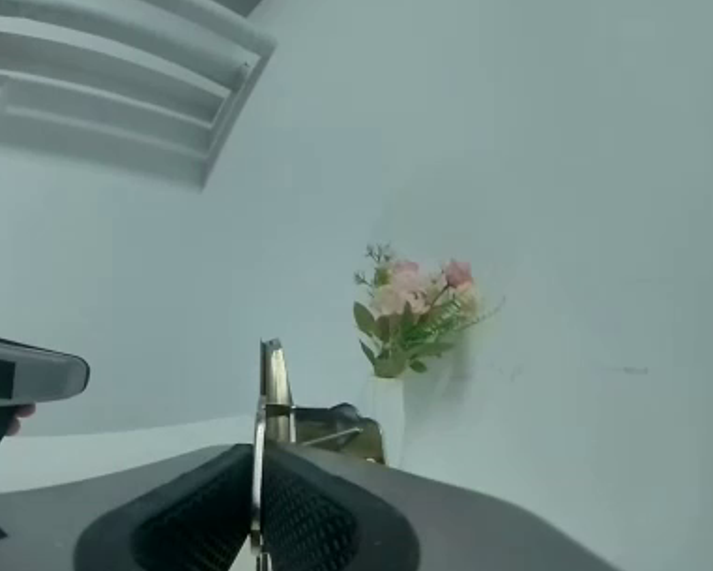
Is the separation between the spot at <94, 178> and the camera under 20 inches?
nope

Is the separation between the spot at <494, 251> and the camera under 10 inches?
nope

Is the separation between the spot at <261, 261> and the camera under 10 inches?
nope

